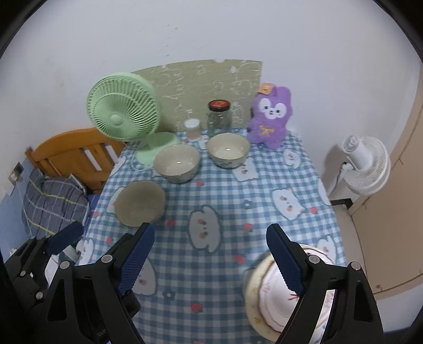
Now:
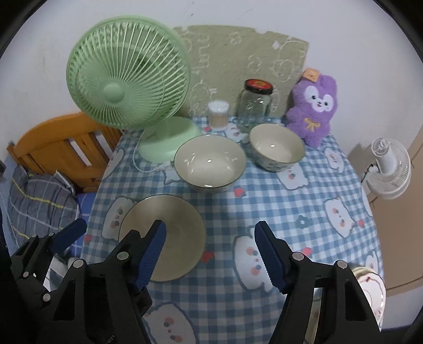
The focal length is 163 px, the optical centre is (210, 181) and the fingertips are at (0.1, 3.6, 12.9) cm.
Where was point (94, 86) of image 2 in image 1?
[104, 116]
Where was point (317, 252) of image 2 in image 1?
[258, 228]
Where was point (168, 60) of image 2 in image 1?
[144, 100]
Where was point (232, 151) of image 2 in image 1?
[192, 154]
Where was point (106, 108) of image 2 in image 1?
[112, 129]
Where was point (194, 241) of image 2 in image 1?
[163, 213]
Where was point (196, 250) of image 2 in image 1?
[163, 218]
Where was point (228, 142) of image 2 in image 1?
[189, 148]
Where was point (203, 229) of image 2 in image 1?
[170, 206]
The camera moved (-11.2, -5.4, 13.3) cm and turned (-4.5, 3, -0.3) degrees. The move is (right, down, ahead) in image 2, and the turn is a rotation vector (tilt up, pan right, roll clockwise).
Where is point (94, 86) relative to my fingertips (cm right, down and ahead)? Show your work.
Same point in image 1: (104, 116)
Lens distortion: too large to triangulate
Depth by eye ≈ 15.7 cm
Right of the camera ≈ -16.3 cm
Down from the camera ≈ -13.4 cm
Offset = (right, down, depth) − fingertips = (-16.3, -13.4, 15.7) − (0.1, 3.6, 12.9) = (-16.4, -17.0, 2.8) cm
Between the fingers? no
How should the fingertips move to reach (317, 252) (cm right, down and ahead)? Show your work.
Same point in image 1: (258, 228)
Lens distortion: too large to triangulate
Depth by eye ≈ 24.2 cm
Right of the camera ≈ 20.6 cm
Down from the camera ≈ 13.7 cm
Offset = (right, down, depth) − fingertips = (20.6, 13.7, 24.2) − (0.1, 3.6, 12.9) = (20.5, 10.1, 11.3) cm
Between the fingers? no
